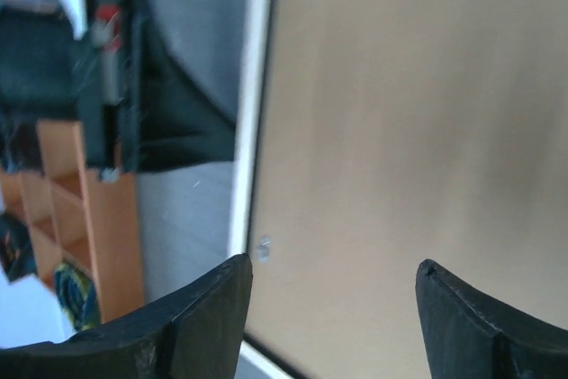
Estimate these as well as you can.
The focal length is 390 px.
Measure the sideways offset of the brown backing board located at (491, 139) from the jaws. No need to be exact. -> Right by 0.08 m.
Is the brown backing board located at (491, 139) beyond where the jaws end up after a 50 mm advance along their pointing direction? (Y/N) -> Y.
